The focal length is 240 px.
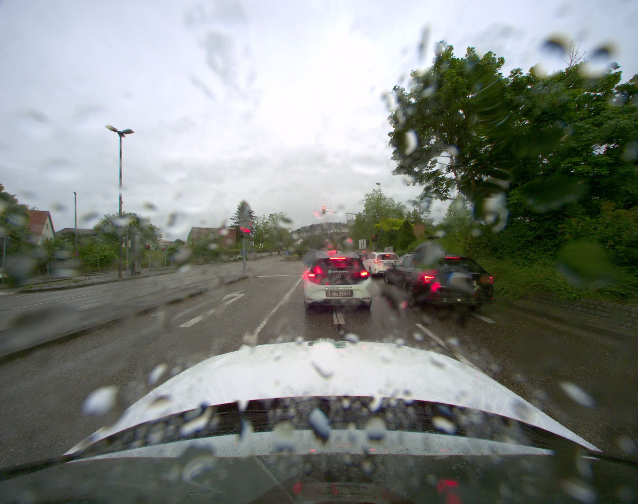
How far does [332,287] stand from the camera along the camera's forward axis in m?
5.83

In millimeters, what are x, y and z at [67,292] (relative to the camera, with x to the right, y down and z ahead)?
(-11467, 1866, 10672)

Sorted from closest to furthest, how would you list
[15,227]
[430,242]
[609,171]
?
[609,171] → [430,242] → [15,227]

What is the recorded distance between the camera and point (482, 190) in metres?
10.6

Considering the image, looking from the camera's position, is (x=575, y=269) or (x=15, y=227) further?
(x=15, y=227)

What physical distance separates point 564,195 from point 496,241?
3.11 meters

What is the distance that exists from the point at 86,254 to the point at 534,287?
4751cm

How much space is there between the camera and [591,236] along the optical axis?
255 inches

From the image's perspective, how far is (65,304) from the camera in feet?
25.6

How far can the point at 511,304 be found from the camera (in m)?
6.70

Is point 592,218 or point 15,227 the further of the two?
point 15,227

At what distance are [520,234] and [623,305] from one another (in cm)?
430

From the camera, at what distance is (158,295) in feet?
26.2

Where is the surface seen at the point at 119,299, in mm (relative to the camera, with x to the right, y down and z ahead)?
(-6978, 1664, 8159)

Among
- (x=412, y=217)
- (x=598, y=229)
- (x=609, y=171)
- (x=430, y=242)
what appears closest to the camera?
(x=598, y=229)

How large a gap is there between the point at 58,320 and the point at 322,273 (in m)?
5.79

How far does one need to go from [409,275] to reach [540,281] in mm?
3838

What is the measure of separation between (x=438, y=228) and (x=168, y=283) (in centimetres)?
2366

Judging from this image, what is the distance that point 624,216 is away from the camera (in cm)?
645

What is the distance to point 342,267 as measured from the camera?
5.89 m

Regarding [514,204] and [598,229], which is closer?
[598,229]

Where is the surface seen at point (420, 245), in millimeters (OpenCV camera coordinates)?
(8527, -396, 21000)

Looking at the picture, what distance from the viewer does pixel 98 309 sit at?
612 cm
